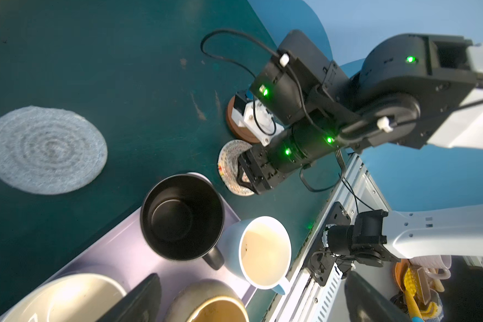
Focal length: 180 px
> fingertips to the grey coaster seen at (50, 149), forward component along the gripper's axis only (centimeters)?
15.6 centimeters
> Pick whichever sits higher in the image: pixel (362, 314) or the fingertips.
the fingertips
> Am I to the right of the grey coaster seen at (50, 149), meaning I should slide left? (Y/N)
Y
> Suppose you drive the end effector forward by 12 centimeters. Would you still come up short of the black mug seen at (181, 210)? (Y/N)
Y
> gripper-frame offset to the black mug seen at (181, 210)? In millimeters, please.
left: 105 millimeters, down: 86 millimeters and forward: 171 millimeters
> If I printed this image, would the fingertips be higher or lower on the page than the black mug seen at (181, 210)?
lower
